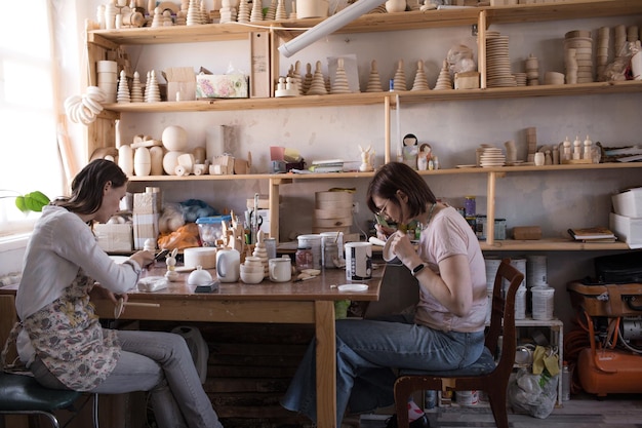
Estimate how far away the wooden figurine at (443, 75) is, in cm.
345.1
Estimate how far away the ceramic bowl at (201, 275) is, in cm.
249.6
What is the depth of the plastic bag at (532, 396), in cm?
326.0
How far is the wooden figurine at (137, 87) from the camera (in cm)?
374.2
